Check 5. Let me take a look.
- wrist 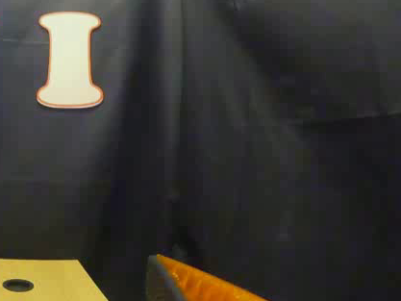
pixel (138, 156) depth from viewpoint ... 831 millimeters
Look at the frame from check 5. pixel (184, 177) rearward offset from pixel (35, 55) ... 192 millimeters
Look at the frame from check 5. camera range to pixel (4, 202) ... 613 millimeters
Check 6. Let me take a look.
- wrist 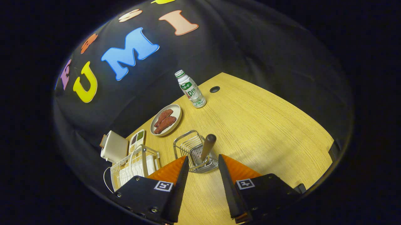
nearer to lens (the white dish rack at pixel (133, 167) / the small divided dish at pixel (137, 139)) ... the white dish rack
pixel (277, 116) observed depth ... 250 millimeters
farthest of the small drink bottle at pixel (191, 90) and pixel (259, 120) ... the small drink bottle at pixel (191, 90)
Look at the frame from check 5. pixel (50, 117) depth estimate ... 699 millimeters
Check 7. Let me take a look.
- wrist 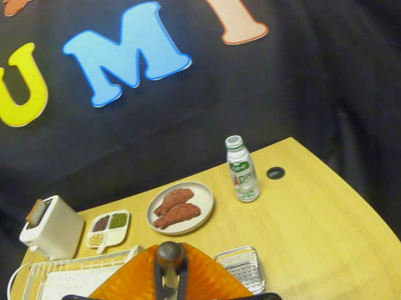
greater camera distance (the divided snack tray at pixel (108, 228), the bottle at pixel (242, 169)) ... the divided snack tray
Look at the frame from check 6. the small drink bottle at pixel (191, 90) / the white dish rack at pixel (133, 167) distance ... 506 millimeters
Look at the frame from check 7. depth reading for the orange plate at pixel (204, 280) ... 91 millimeters
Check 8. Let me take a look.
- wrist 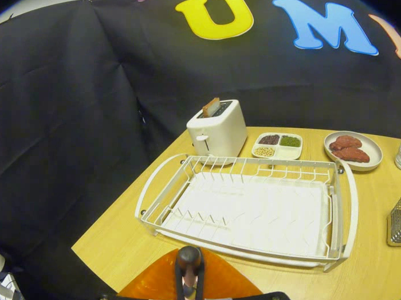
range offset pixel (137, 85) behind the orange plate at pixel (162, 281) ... 868 millimeters
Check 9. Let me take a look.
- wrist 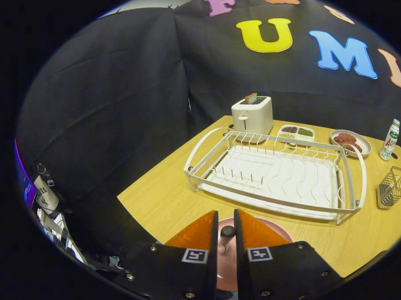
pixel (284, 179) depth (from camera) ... 329 millimeters
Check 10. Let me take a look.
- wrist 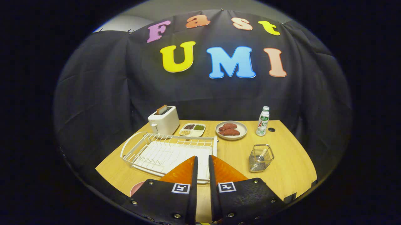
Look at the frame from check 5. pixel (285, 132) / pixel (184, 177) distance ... 332 millimeters
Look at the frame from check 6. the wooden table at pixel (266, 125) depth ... 255 millimeters
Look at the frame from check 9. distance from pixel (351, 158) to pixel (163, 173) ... 688 millimeters
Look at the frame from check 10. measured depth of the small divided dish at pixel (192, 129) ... 667 millimeters
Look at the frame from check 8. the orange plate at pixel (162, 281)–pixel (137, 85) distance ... 1055 millimeters
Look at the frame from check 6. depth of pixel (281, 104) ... 267 millimeters
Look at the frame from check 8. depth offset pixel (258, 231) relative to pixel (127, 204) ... -190 millimeters
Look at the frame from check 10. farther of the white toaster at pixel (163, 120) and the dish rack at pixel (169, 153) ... the white toaster
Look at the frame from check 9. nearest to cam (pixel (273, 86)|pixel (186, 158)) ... pixel (186, 158)
